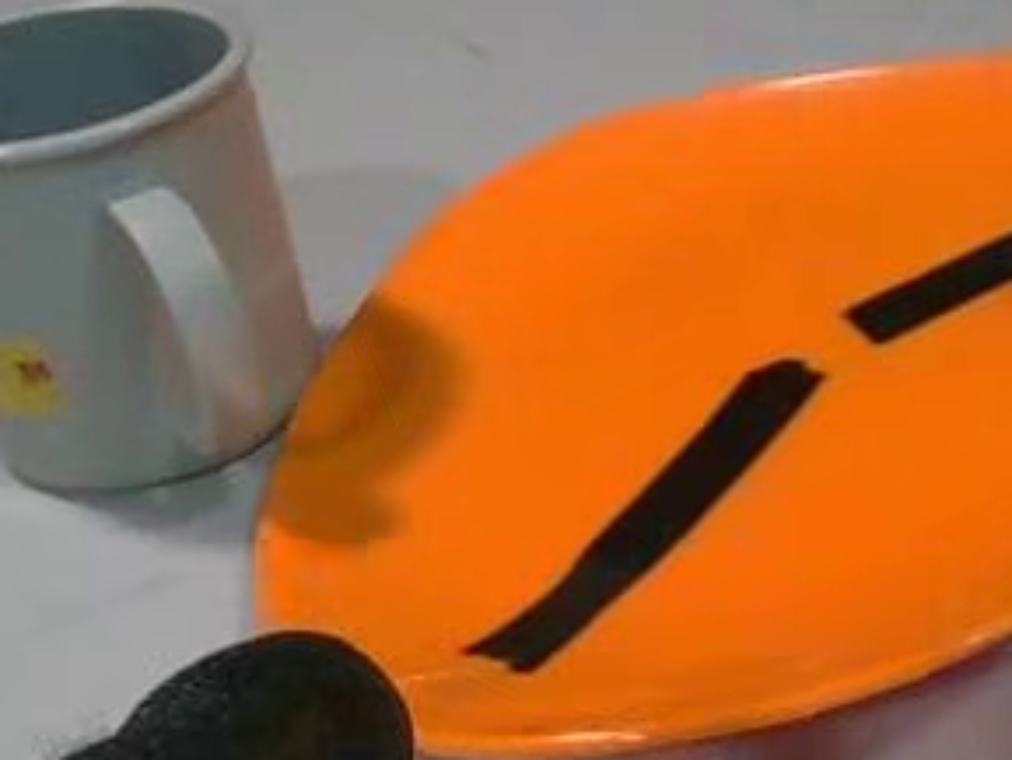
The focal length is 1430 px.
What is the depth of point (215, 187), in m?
0.281
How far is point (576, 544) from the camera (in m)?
0.278
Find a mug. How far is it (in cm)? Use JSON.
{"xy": [61, 166], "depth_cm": 25.8}
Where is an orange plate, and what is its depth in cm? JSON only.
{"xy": [971, 471], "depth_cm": 26.4}
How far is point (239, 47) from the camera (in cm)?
28.9
